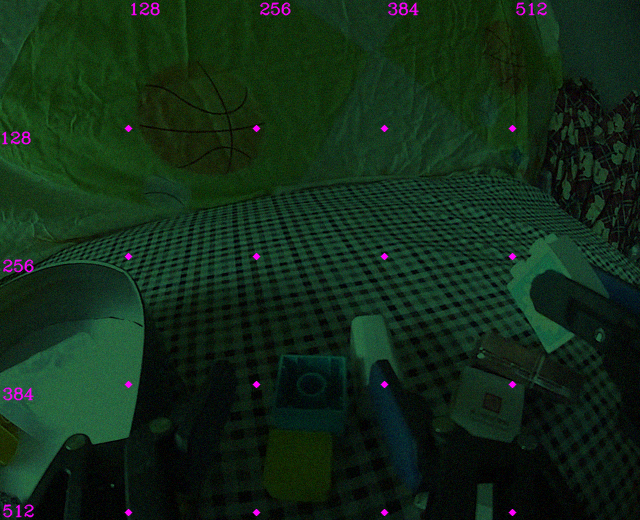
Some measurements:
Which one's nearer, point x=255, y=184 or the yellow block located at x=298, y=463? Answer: The yellow block located at x=298, y=463.
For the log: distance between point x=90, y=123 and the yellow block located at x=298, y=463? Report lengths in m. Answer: 0.402 m.
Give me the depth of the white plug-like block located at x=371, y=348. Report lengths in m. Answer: 0.148 m.
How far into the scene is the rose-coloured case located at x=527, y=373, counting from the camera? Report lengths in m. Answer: 0.128 m.
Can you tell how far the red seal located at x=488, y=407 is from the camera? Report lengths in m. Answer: 0.122 m.
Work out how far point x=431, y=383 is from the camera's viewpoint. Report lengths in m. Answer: 0.167 m.
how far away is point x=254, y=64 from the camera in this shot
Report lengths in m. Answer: 0.307 m.
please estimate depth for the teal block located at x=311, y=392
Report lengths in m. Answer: 0.131 m.
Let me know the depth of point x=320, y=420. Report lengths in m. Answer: 0.115 m.
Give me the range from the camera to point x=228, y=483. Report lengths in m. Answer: 0.115 m.
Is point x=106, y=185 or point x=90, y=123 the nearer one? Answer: Point x=90, y=123.
